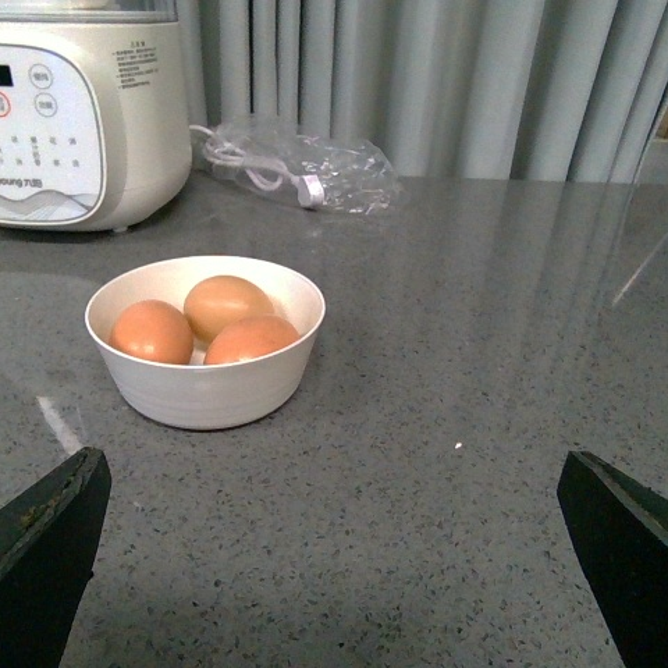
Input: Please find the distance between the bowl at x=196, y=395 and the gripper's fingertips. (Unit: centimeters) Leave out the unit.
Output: 14.9
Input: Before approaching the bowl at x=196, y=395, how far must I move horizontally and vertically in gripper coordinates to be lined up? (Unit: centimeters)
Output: left 4.4 / down 7.3
